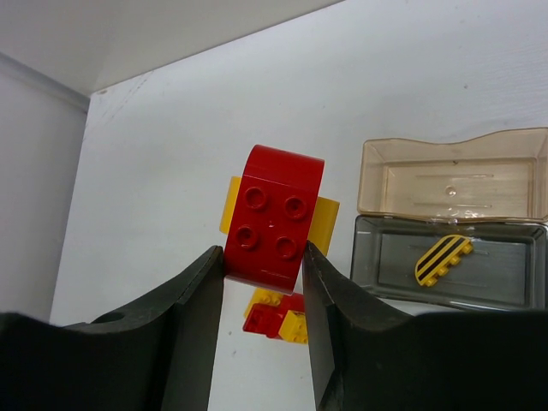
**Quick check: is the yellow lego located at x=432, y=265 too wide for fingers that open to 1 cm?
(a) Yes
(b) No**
a

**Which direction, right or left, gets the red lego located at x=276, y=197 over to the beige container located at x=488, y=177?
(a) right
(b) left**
a

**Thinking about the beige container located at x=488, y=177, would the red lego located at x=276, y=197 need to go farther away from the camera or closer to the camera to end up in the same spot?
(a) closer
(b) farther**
b

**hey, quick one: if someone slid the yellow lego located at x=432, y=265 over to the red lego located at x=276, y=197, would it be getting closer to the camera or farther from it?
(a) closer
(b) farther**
a

